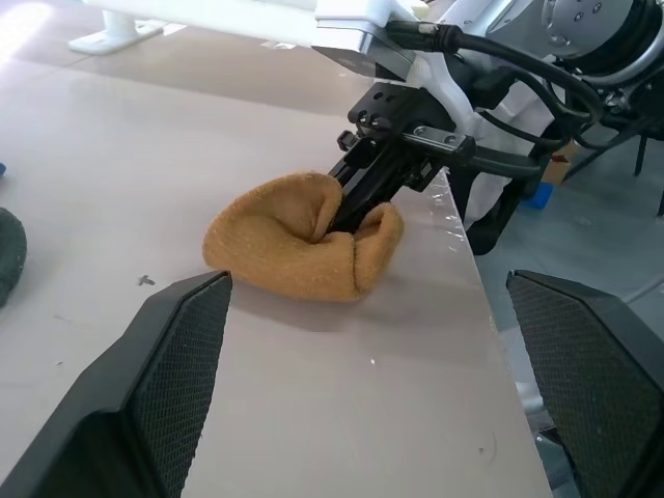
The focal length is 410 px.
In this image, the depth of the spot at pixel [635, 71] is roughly 26.5 cm.
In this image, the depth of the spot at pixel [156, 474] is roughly 6.3 cm.
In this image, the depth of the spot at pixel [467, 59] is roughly 22.0 cm.
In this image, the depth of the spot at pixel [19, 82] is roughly 37.8 cm.
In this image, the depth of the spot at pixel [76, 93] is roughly 37.4 cm.
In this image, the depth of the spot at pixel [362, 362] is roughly 17.9 cm.
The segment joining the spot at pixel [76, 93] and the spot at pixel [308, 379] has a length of 36.6 cm.
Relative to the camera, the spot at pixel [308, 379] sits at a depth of 16.9 cm.
